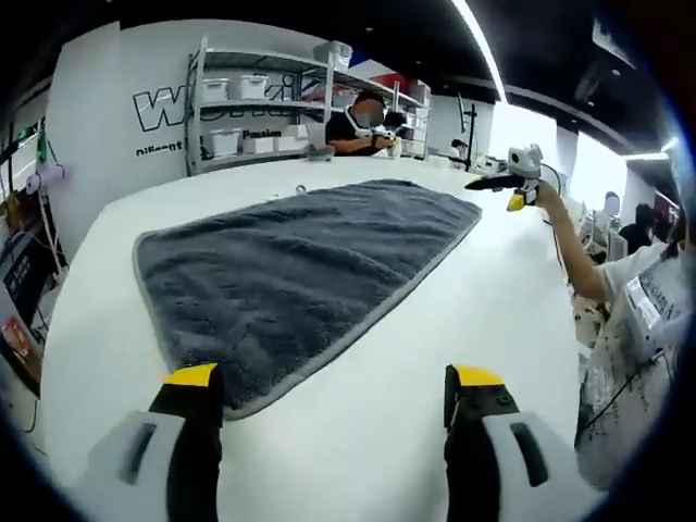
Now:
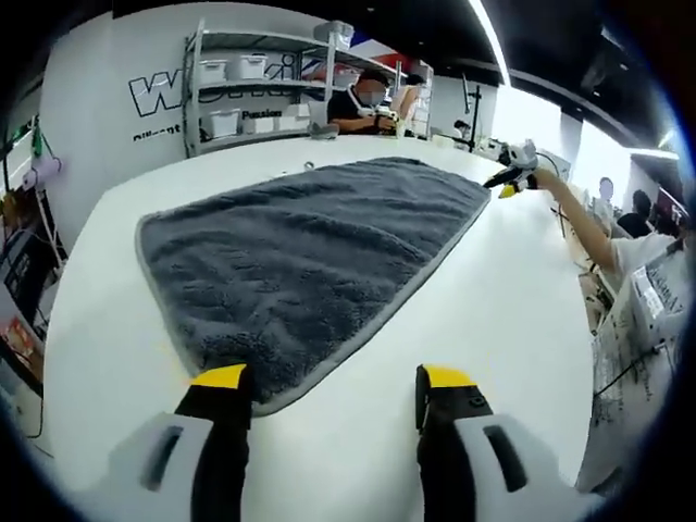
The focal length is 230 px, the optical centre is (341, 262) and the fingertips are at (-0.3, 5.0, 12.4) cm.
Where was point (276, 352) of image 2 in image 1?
[249, 363]
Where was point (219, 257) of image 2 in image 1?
[207, 276]
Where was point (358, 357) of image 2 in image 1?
[325, 372]
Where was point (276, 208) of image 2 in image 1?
[263, 231]
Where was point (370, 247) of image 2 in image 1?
[348, 270]
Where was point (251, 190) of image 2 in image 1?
[242, 214]
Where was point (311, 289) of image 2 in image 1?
[286, 309]
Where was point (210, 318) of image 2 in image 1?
[195, 331]
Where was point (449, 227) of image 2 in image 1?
[431, 249]
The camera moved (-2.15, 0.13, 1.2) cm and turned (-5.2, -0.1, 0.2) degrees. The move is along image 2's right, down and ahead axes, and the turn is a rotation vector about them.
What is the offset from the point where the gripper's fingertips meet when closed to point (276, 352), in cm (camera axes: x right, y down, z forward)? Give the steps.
In image 1: (249, 363)
Lens distortion: too large to triangulate
Depth ~ 12.6 cm
Right of the camera ~ -3.9 cm
Down from the camera ~ 5.3 cm
From the fingertips = (right, down, depth) - fingertips = (-3.9, 5.3, 12.6) - (-0.3, 5.0, 12.4) = (-3.6, 0.3, 0.2) cm
Is that point where the fingertips would close? maybe
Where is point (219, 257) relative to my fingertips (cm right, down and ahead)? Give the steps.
In image 1: (207, 276)
Lens distortion: too large to triangulate
Depth ~ 19.3 cm
Right of the camera ~ -11.4 cm
Down from the camera ~ -0.5 cm
From the fingertips = (right, down, depth) - fingertips = (-11.4, -0.5, 19.3) - (-0.3, 5.0, 12.4) = (-11.1, -5.5, 6.9) cm
Is that point where the fingertips would close? no
